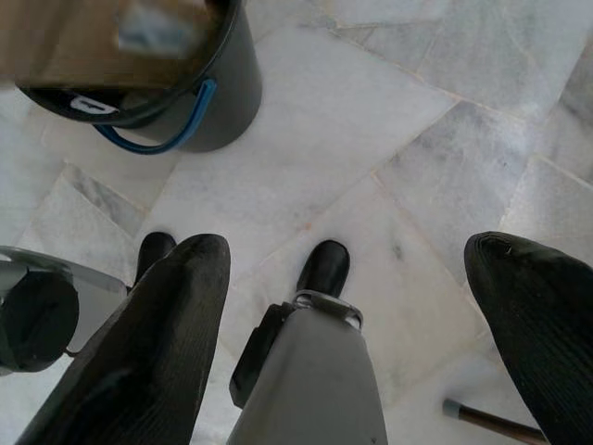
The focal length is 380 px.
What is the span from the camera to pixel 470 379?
0.60m

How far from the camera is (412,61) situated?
25.44 inches

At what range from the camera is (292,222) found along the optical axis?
64.7 centimetres

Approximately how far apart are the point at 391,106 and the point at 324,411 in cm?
57.6

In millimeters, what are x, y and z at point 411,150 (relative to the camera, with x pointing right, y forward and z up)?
(196, 638, 116)

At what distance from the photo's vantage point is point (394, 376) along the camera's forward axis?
0.62m

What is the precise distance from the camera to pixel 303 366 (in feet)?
0.64

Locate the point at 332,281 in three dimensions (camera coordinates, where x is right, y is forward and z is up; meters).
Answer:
(0.055, 0.582, -0.097)

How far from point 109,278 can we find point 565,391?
477mm

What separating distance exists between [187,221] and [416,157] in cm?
41.1

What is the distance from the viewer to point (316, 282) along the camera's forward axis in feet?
1.90

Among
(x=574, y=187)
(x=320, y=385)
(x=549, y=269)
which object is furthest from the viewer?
(x=574, y=187)

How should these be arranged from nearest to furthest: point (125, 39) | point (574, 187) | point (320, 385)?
point (320, 385) < point (125, 39) < point (574, 187)

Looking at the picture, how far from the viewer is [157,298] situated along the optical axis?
6.7 cm

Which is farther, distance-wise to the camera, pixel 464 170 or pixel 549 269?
pixel 464 170

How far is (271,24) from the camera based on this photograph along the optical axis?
2.203ft

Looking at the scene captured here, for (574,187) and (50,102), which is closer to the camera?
(50,102)

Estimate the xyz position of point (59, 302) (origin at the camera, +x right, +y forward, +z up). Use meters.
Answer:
(-0.223, 0.352, -0.079)

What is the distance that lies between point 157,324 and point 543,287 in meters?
0.07

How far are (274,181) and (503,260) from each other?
22.87 inches

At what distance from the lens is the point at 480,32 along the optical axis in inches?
25.25

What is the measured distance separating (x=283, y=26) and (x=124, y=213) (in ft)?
1.44
